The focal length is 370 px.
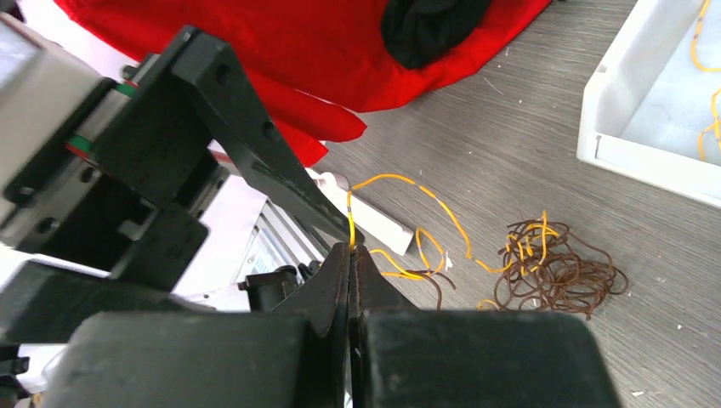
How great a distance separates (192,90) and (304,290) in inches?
3.37

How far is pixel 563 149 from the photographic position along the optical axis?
345mm

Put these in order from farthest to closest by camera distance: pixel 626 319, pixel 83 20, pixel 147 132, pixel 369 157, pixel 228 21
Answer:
pixel 369 157, pixel 228 21, pixel 626 319, pixel 83 20, pixel 147 132

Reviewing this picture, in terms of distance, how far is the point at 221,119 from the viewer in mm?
138

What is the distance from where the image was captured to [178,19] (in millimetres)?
293

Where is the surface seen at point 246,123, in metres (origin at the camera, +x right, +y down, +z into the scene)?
(-0.044, -0.034, 0.148)

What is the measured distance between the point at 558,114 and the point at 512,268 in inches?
6.15

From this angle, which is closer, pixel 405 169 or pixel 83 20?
pixel 83 20

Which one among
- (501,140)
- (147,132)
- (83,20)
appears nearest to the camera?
(147,132)

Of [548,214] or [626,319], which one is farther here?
[548,214]

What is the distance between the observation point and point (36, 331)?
106 mm

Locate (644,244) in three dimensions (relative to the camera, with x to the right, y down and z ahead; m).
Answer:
(0.226, 0.028, 0.286)

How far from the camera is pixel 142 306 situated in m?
0.136

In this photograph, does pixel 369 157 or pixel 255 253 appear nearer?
pixel 369 157

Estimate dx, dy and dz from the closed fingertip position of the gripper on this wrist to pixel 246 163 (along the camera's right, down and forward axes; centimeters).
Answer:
(-4.7, -3.9, 1.9)

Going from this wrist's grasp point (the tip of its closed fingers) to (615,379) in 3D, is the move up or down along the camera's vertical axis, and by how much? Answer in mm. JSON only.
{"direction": "down", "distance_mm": 114}

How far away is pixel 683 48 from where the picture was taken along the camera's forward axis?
291mm

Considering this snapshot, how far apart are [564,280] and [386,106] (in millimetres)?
285

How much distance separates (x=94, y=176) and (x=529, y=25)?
1.410ft

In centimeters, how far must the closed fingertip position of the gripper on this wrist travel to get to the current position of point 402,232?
29.4

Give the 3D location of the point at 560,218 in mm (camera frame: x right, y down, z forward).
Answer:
(187, 9, 334)

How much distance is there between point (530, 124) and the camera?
37.3cm

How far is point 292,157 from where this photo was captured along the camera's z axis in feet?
0.551

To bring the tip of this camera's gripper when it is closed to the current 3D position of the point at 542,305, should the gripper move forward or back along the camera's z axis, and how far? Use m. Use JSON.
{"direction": "forward", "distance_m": 0.177}

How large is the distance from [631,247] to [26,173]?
37.1cm

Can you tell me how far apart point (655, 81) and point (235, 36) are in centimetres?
36.0

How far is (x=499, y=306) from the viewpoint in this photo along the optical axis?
35.8 centimetres
